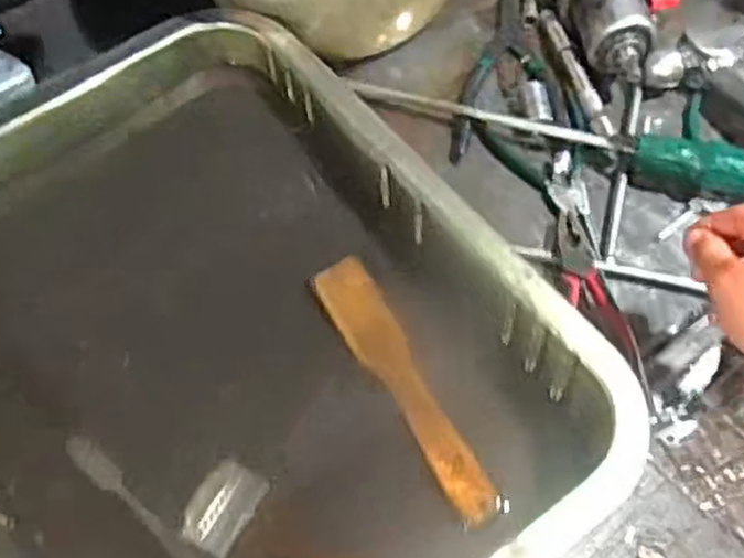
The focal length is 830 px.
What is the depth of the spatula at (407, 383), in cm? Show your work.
Edge pixels: (330, 266), (492, 518)
Real size ≈ 20.4 cm
Size in the image = √((492 - 330)² + (518 - 266)²) = 300 px
Depth = focal length · real size / size in the image = 830 · 20.4 / 300 = 56.4 cm
